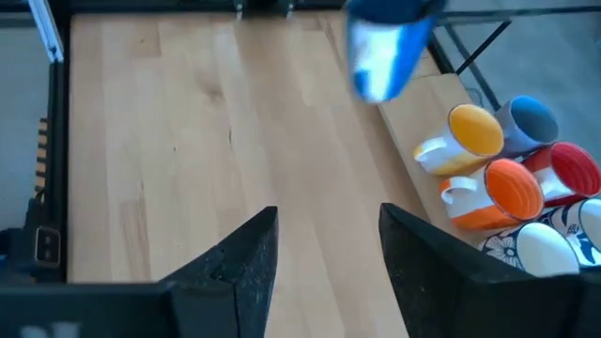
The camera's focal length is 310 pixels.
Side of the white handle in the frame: right.
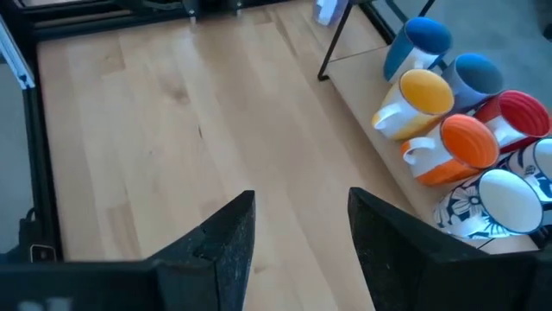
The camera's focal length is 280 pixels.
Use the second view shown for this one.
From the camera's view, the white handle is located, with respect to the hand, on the right.
